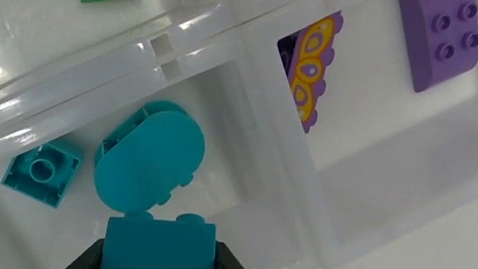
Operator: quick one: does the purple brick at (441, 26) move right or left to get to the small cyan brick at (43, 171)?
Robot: left
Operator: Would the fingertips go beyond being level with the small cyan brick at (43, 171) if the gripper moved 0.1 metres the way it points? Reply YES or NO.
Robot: YES
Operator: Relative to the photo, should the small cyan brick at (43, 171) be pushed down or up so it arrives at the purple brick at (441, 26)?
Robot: up
